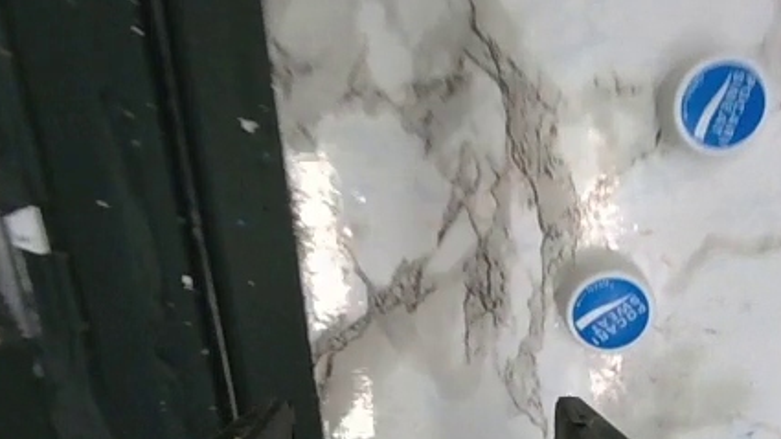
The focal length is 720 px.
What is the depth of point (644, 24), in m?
0.215
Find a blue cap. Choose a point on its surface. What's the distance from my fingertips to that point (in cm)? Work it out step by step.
Where the fingertips would meet: at (421, 415), depth ~ 14.9 cm
Blue cap: at (723, 100), depth ~ 20.8 cm
Ahead = object depth - fingertip depth = 20.8 - 14.9 = 5.9 cm
Right of the fingertips ~ 8.5 cm
Down from the fingertips ~ -8.3 cm
Straight-line distance = sqrt(ahead**2 + right**2 + down**2) = sqrt(5.9**2 + 8.5**2 + (-8.3)**2) = 13.3 cm
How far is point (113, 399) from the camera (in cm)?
26.5
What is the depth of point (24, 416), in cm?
26.5
